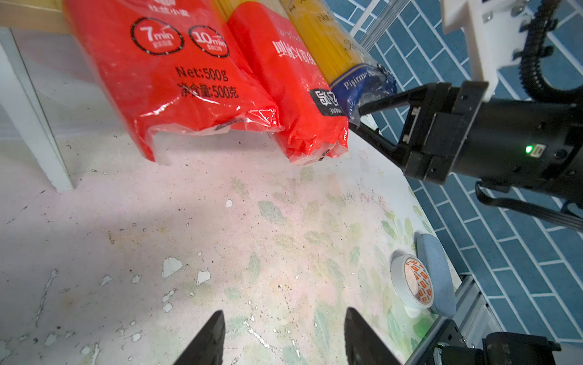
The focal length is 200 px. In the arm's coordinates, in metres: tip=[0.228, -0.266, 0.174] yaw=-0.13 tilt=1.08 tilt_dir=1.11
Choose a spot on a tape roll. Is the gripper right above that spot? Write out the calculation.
Tape roll: at (416, 293)
Where the gripper would land: (205, 316)
Error right in the picture ≈ 0.390 m
Error up in the picture ≈ 0.038 m
Picture right, in the arm's axes = (cos(yaw), sin(yaw)) = (cos(-0.13), sin(-0.13)) = (0.992, -0.130)
Picture up, in the arm's axes = (-sin(yaw), cos(yaw)) = (0.130, 0.992)
Move = error right × picture right + error up × picture up = 0.390 × (0.992, -0.130) + 0.038 × (0.130, 0.992) = (0.392, -0.013) m
Target = tip + move = (0.228, -0.266) + (0.392, -0.013) = (0.620, -0.279) m
Distance to move = √(0.392² + (-0.013)²) = 0.392 m
Lined up (within 0.02 m)? 0.392 ≥ 0.02, so no
